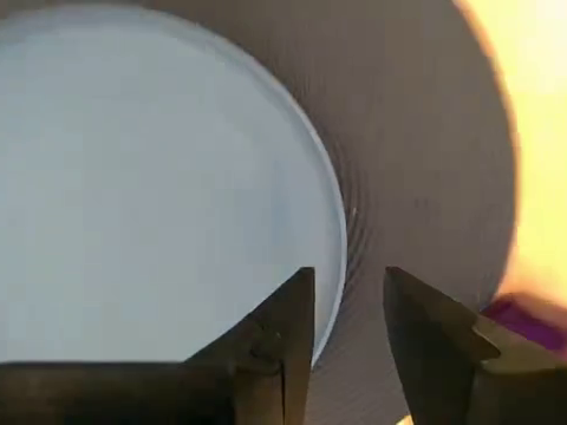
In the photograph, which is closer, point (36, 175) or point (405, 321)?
point (405, 321)

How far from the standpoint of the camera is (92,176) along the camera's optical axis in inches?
9.58

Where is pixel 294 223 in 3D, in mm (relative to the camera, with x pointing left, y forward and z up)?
(-8, 239, -7)

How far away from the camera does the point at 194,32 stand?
0.231 metres

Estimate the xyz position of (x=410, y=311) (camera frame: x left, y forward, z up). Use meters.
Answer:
(-0.027, 0.080, -0.021)

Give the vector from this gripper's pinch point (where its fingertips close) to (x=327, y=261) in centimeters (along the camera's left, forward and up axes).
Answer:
(-1.0, 12.9, -1.1)

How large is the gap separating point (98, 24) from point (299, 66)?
0.121 metres

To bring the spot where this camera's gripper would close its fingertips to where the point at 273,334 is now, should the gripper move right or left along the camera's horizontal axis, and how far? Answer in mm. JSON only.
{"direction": "left", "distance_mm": 20}

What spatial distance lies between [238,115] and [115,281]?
129 millimetres

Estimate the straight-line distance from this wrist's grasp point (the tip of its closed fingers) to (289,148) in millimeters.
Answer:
140

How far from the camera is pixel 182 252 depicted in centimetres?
24.0

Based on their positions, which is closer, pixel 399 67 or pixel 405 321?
pixel 405 321

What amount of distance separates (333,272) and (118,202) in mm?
140

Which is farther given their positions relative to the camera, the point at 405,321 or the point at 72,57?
the point at 72,57

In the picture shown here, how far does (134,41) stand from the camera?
233mm

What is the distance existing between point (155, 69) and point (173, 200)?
79 millimetres

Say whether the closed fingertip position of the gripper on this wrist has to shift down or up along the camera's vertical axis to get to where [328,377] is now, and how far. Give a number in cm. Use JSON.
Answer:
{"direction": "down", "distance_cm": 8.9}

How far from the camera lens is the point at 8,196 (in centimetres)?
24.5

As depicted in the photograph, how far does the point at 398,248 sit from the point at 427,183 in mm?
45

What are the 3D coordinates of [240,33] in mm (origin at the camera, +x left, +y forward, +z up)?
(26, 235, 109)

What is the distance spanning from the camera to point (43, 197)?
0.807 ft

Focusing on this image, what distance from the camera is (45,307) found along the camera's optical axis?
0.248m

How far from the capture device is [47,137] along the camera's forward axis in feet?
0.794

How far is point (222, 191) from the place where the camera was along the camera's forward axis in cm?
23.7

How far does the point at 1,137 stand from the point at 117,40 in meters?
0.091
